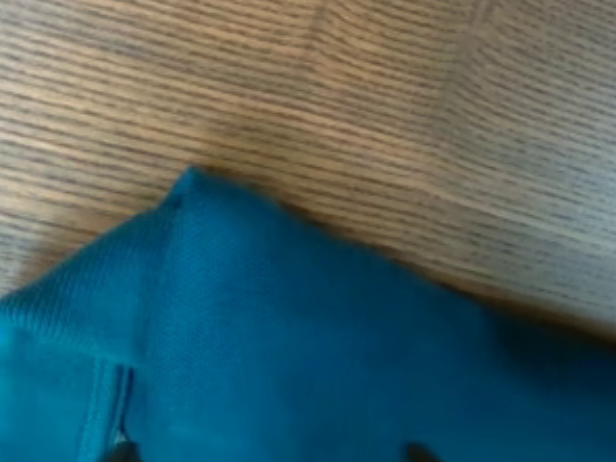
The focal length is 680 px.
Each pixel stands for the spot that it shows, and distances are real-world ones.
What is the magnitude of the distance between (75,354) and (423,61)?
0.363 feet

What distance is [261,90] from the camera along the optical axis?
0.16 metres

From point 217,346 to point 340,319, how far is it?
30mm

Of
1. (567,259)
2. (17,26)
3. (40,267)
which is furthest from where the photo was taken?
(567,259)

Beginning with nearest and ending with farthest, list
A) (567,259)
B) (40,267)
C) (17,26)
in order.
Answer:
(17,26) < (40,267) < (567,259)

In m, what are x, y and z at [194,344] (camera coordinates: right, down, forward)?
(-0.027, 0.027, 0.159)

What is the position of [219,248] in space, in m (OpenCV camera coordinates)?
(-0.020, 0.004, 0.153)

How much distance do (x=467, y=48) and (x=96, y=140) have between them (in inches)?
3.68

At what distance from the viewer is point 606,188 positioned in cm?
18.7

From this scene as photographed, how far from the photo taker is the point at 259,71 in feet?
0.53

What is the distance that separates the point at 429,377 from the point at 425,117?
0.07m

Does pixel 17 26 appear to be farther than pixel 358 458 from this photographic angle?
No

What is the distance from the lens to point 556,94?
17.6 centimetres

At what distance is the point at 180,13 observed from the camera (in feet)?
0.51

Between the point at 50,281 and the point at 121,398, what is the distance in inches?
1.32

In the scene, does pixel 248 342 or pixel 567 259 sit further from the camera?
pixel 567 259

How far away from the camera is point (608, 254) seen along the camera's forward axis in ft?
0.64

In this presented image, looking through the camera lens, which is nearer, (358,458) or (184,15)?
(184,15)

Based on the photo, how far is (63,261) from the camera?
0.17 m

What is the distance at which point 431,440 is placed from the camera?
0.18 meters

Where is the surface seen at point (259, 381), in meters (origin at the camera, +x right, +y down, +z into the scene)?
(-0.012, 0.037, 0.164)

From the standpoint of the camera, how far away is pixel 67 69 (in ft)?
0.51

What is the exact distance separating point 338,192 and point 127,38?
0.210ft
